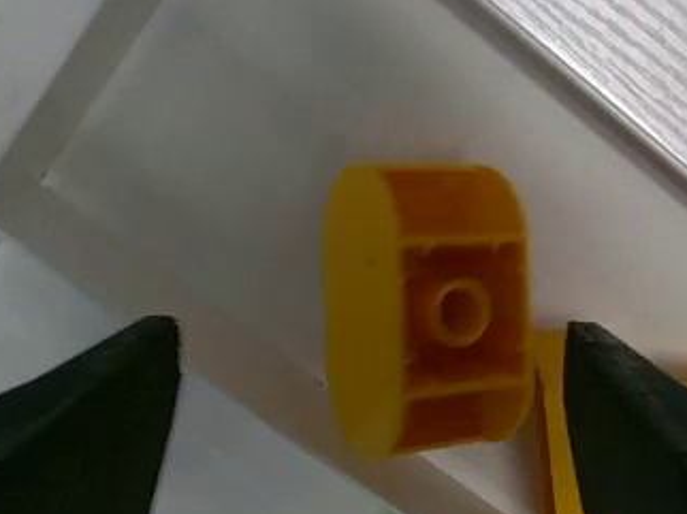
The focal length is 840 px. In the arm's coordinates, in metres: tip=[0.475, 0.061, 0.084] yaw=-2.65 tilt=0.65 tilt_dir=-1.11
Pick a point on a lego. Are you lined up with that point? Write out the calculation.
Lego: pixel (425, 242)
Spot straight below the gripper: (370, 303)
Offset right in the picture ≈ 0.010 m
Offset up in the picture ≈ 0.015 m
Picture right, in the arm's axes = (cos(yaw), sin(yaw)) = (cos(-2.65), sin(-2.65)) = (-0.882, -0.472)
Picture up, in the arm's axes = (-sin(yaw), cos(yaw)) = (0.472, -0.882)
Move = offset right × picture right + offset up × picture up = 0.010 × (-0.882, -0.472) + 0.015 × (0.472, -0.882) = (-0.002, -0.018) m
Target = tip + move = (0.475, 0.061) + (-0.002, -0.018) = (0.473, 0.043) m
Distance to move = √((-0.002)² + (-0.018)²) = 0.018 m
Lined up (within 0.02 m)? 0.018 < 0.02, so yes
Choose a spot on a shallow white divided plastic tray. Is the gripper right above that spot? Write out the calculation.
Shallow white divided plastic tray: pixel (274, 45)
Spot straight below the gripper: (370, 303)
Offset right in the picture ≈ -0.024 m
Offset up in the picture ≈ 0.051 m
Picture right, in the arm's axes = (cos(yaw), sin(yaw)) = (cos(-2.65), sin(-2.65)) = (-0.882, -0.472)
Picture up, in the arm's axes = (-sin(yaw), cos(yaw)) = (0.472, -0.882)
Move = offset right × picture right + offset up × picture up = -0.024 × (-0.882, -0.472) + 0.051 × (0.472, -0.882) = (0.045, -0.034) m
Target = tip + move = (0.475, 0.061) + (0.045, -0.034) = (0.520, 0.027) m
Distance to move = √(0.045² + (-0.034)²) = 0.056 m
Lined up (within 0.02 m)? 0.056 ≥ 0.02, so no
